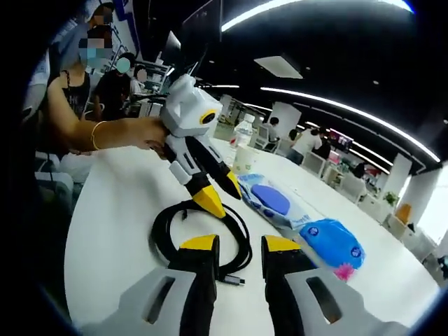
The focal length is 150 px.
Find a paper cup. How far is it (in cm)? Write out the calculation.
Location: (245, 161)
Opposite edges: (235, 158), (254, 164)
Span in the image = √((254 - 235)² + (164 - 158)²) = 20 px
Actual span ≈ 5.5 cm
Depth = focal length × actual span / span in the image = 150 × 5.5 / 20 = 41.2 cm
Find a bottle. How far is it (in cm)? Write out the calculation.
Location: (241, 136)
Opposite edges: (232, 137), (249, 143)
Span in the image = √((249 - 232)² + (143 - 137)²) = 18 px
Actual span ≈ 5.7 cm
Depth = focal length × actual span / span in the image = 150 × 5.7 / 18 = 47.5 cm
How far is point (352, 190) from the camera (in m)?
2.259
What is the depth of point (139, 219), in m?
0.160
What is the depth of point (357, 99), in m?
2.645
